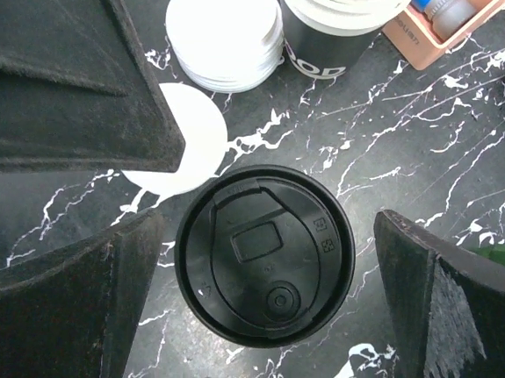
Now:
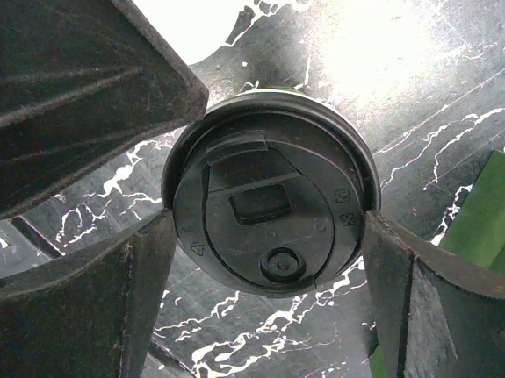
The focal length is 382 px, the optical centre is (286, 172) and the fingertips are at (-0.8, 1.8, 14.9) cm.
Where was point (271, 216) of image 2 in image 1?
[265, 253]
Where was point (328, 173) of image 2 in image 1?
[307, 206]
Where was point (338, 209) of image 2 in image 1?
[319, 237]
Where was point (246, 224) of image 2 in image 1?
[246, 261]
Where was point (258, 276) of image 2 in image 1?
[259, 316]
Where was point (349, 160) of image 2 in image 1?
[322, 205]
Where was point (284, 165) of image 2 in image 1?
[273, 203]
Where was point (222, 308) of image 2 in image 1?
out of view
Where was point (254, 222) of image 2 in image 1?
[252, 259]
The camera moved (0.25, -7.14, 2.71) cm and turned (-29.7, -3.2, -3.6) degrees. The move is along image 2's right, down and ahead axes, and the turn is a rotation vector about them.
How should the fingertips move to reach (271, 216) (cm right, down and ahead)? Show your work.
Same point in image 1: (265, 253)
Lens distortion: small
Corrected for the turn = (265, 253) rotated by (29.7, 3.2, 3.6) degrees = (288, 49)
Disparity in y = 49 - 216 = -167 px
Pixels from centre = 49 - 172 = -123 px
Depth = (focal length * move down - pixels from centre * move ahead) / disparity = (382 * (-7.14) - (-123) * 2.71) / (-167) = (-2727.48 - (-333.33)) / (-167) = -2394.15 / (-167) = 14.3 cm
Right of the camera = (x - centre x) * depth / focal length = (271 - 286) * 14.3 / 382 = -0.6 cm
Down from the camera = (y - centre y) * depth / focal length = (216 - 172) * 14.3 / 382 = 1.6 cm
Offset = (right, down, depth) - fingertips = (-0.6, 1.6, 14.3) - (-0.8, 1.8, 14.9) = (0.2, -0.2, -0.6) cm
Would closing now pinch that exact spot? yes
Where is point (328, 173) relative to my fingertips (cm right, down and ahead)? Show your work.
Same point in image 1: (307, 206)
Lens distortion: small
Corrected for the turn = (307, 206) rotated by (29.7, 3.2, 3.6) degrees = (336, -1)
Disparity in y = -1 - 173 = -174 px
Pixels from centre = -1 - 172 = -173 px
Depth = (focal length * move down - pixels from centre * move ahead) / disparity = (382 * (-7.14) - (-173) * 2.71) / (-174) = (-2727.48 - (-468.83)) / (-174) = -2258.65 / (-174) = 13.0 cm
Right of the camera = (x - centre x) * depth / focal length = (328 - 286) * 13.0 / 382 = 1.4 cm
Down from the camera = (y - centre y) * depth / focal length = (173 - 172) * 13.0 / 382 = 0.0 cm
Offset = (right, down, depth) - fingertips = (1.4, 0.0, 13.0) - (-0.8, 1.8, 14.9) = (2.2, -1.8, -1.9) cm
Would closing now pinch that exact spot? no
